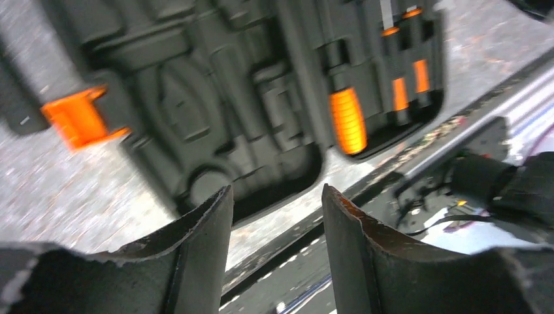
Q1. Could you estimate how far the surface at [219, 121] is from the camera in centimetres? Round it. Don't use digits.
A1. twenty-three centimetres

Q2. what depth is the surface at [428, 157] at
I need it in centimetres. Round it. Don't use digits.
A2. thirty-six centimetres

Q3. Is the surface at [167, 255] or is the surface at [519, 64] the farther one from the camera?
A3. the surface at [519, 64]

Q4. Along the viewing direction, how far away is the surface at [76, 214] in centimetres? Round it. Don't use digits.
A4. twenty-two centimetres

